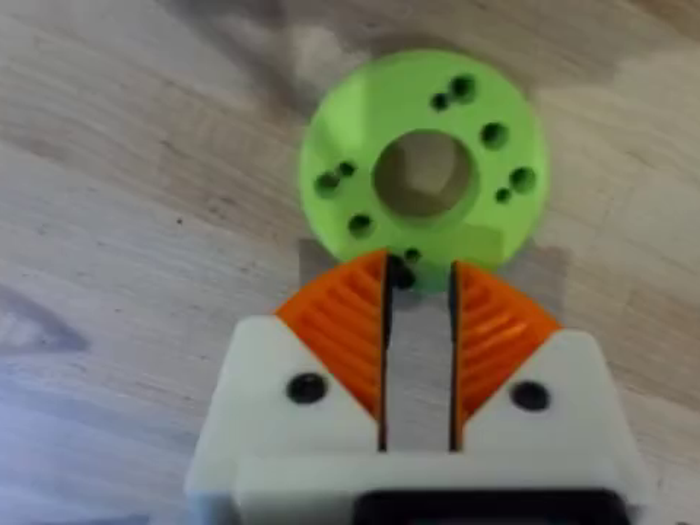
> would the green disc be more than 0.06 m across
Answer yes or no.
yes
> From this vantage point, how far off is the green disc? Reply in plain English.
Around 0.181 m.
